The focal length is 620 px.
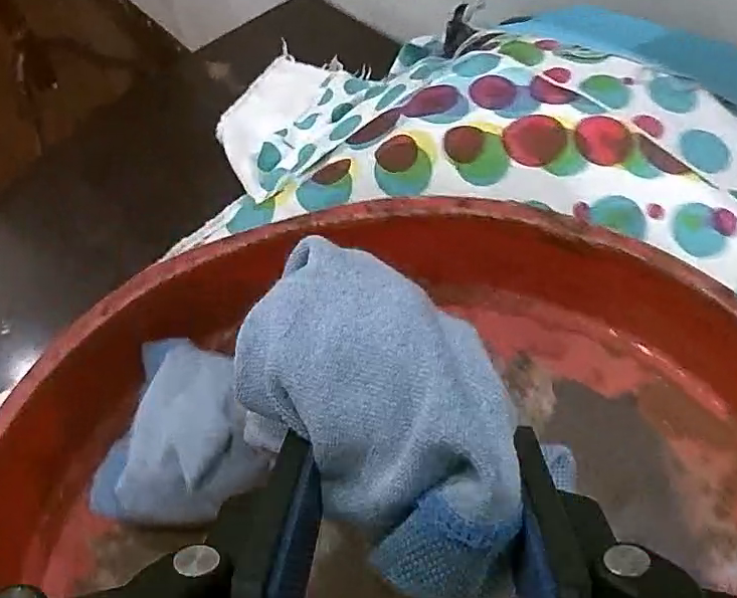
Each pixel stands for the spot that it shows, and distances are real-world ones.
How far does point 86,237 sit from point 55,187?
3.33 inches

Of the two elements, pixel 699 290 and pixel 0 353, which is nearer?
pixel 699 290

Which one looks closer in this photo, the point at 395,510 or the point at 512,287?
the point at 395,510

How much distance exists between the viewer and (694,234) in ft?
0.71

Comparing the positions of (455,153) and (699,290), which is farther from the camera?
(455,153)

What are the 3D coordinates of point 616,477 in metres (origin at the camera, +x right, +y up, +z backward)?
(0.085, -0.063, -0.196)

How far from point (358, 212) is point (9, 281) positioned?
387 mm

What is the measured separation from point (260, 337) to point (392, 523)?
0.147 feet

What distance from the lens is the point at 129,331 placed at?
21.2 cm

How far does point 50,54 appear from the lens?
114.1 centimetres

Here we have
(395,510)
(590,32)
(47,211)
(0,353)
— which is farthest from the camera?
(47,211)

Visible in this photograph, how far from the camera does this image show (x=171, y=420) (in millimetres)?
175

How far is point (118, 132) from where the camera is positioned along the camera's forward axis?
53.8 centimetres

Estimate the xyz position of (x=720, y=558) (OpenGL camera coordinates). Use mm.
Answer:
(120, -91, -175)

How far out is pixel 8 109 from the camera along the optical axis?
1.40 meters

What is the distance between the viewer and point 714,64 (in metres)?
0.25

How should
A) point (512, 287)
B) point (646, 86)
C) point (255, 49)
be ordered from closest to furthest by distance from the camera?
point (512, 287) → point (646, 86) → point (255, 49)

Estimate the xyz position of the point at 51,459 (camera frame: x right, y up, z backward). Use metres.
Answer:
(-0.120, -0.060, -0.206)

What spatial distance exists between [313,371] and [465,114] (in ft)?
0.62

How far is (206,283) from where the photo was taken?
21.8 centimetres

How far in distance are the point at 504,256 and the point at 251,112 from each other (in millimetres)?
361

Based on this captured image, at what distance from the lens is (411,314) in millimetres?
114

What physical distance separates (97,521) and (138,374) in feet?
0.19
